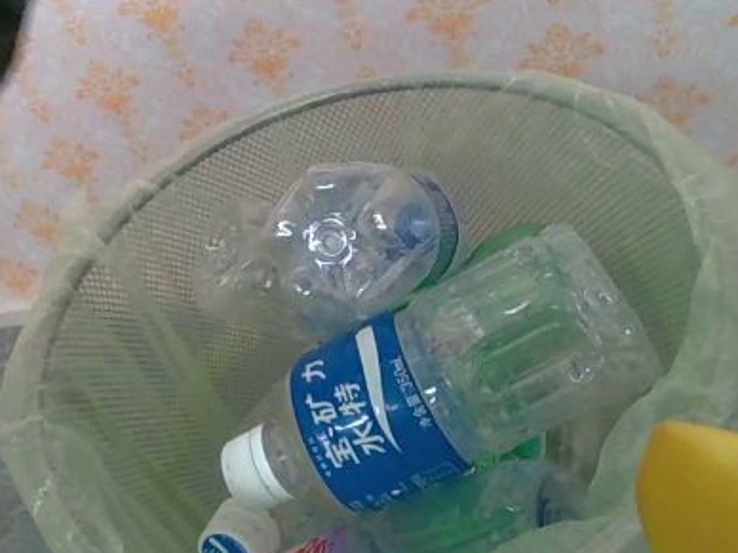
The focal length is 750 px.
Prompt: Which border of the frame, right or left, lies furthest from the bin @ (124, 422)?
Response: Right.

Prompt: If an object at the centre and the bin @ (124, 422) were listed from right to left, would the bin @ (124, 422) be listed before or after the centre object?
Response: After.

